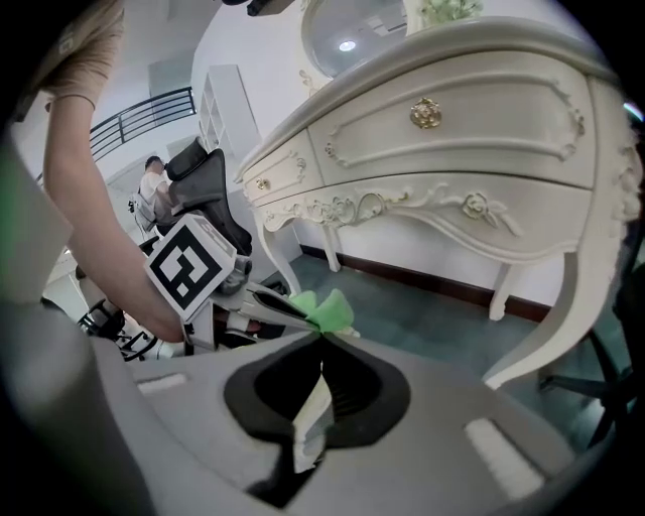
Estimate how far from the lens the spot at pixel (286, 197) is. 38.7 centimeters from the camera.
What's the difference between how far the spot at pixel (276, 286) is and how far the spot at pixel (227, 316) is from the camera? About 88.4 centimeters.
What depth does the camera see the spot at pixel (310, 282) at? About 107.0 centimeters from the camera.
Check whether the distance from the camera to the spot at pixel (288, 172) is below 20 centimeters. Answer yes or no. no
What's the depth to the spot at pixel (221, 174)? Its depth is about 70.2 centimeters.
